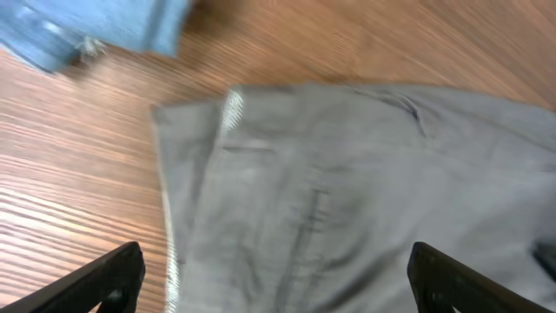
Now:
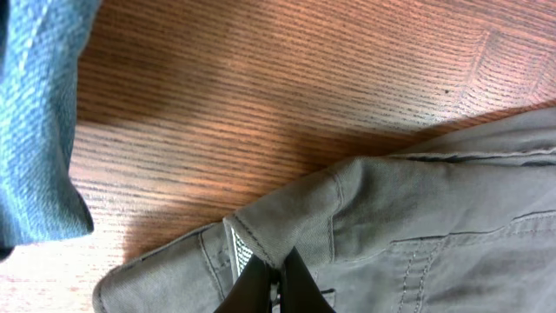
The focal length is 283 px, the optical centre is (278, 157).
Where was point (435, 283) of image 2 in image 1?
[332, 178]
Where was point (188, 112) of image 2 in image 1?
[214, 36]
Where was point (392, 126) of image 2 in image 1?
[315, 73]
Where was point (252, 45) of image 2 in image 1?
[252, 12]
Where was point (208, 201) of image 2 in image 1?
[213, 87]
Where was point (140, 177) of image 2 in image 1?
[181, 64]
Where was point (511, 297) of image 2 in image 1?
[377, 204]
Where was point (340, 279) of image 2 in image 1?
[276, 157]
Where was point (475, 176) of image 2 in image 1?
[357, 112]
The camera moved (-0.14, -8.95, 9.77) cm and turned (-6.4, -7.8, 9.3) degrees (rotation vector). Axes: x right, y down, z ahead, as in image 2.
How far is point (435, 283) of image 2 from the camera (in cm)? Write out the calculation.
Match in image 1: (332, 178)
Lens distortion: small
Without the rotation = (332, 178) rotated by (6.4, 7.8, -9.3) degrees = (373, 134)
Parallax in y = 134 - 283 = -149 px
Pixels from centre = 134 - 157 = -23 px
Depth = (focal length * move down - pixels from centre * move ahead) / parallax = (283 * (-8.95) - (-23) * 9.77) / (-149) = (-2532.85 - (-224.71)) / (-149) = -2308.14 / (-149) = 15.5 cm
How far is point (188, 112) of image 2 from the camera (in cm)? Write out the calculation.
Match in image 1: (214, 36)
Lens distortion: small
Without the rotation = (214, 36) rotated by (6.4, 7.8, -9.3) degrees = (229, 10)
Parallax in y = 10 - 112 = -102 px
Pixels from centre = 10 - 157 = -147 px
Depth = (focal length * move down - pixels from centre * move ahead) / parallax = (283 * (-8.95) - (-147) * 9.77) / (-102) = (-2532.85 - (-1436.19)) / (-102) = -1096.66 / (-102) = 10.8 cm
